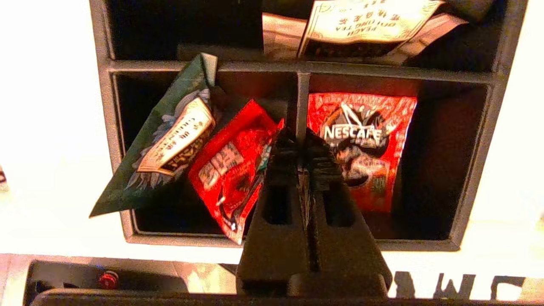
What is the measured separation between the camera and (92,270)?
470 mm

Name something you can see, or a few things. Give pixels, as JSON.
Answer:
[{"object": "green sachet", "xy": [170, 140]}]

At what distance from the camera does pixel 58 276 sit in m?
0.48

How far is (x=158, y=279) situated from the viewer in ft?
1.53
